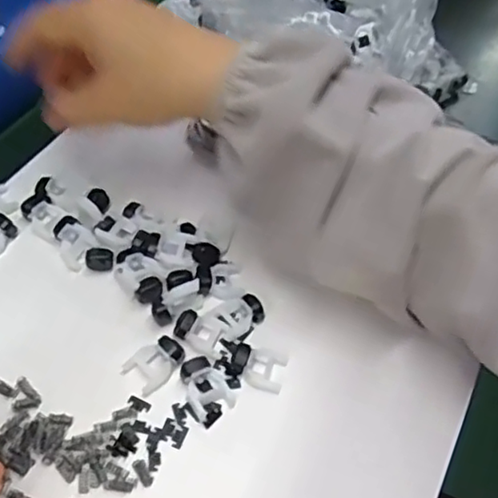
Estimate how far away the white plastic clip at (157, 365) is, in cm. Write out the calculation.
Edges: (125, 374), (171, 336)
Actual size ≈ 3.1 cm
Apparent size = √((171 − 125)² + (374 − 336)²) = 60 px
Focal length ≈ 640 px
Depth = focal length × actual size ÷ apparent size = 640 × 3.1 ÷ 60 = 33.1 cm
